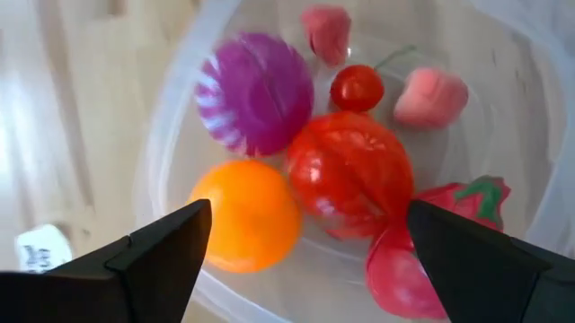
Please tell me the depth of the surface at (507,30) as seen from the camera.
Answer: 147 mm.
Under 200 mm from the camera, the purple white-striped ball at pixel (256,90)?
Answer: Yes.
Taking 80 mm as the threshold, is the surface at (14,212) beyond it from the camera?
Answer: Yes.
